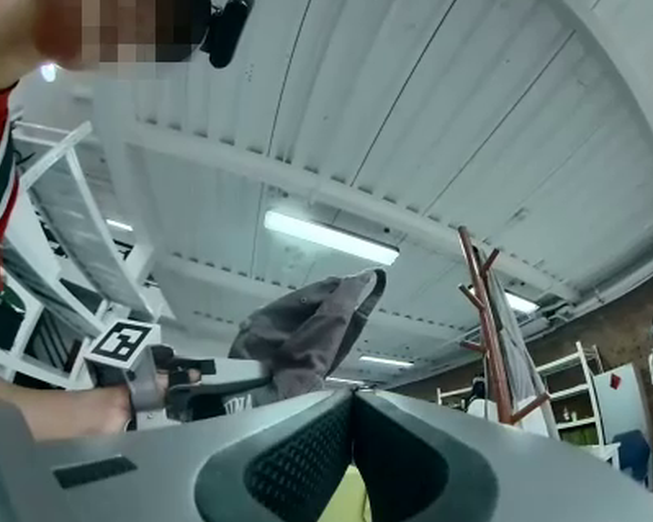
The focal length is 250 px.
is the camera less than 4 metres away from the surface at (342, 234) Yes
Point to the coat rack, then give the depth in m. (485, 315), 0.5 metres
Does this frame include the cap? Yes
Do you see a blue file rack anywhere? No
